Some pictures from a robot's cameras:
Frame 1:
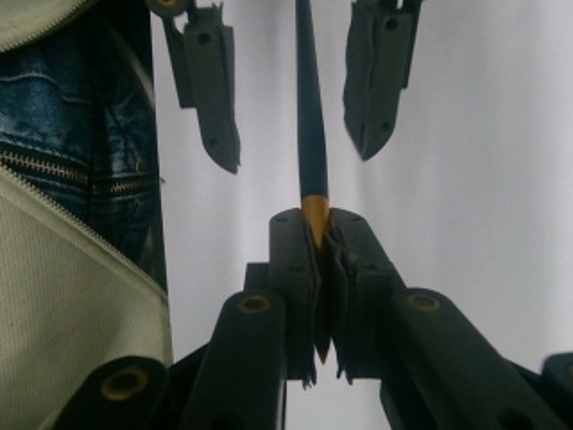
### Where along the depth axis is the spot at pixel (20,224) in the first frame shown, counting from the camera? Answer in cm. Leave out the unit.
19.4

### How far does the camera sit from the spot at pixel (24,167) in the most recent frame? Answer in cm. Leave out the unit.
19.5

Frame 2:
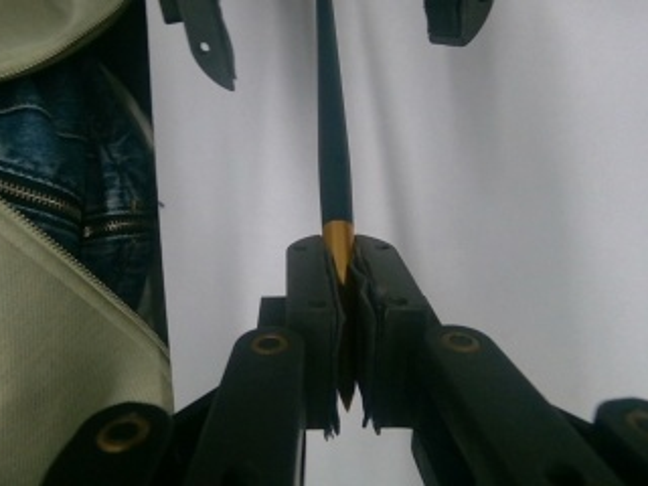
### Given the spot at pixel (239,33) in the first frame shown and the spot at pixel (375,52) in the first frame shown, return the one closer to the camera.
spot at pixel (375,52) in the first frame shown

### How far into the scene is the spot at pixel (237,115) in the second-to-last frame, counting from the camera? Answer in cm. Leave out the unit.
19.8

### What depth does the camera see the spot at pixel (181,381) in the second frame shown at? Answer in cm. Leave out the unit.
21.2

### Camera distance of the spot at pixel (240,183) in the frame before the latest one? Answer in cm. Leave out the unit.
20.2

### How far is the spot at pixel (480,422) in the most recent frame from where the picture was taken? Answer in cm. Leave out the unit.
5.3

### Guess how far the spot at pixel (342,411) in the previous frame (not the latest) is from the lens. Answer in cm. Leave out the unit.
21.4

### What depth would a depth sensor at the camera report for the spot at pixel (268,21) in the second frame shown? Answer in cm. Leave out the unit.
21.4

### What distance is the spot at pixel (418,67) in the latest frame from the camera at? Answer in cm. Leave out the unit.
21.2

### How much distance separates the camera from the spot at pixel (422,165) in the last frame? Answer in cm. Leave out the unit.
21.1

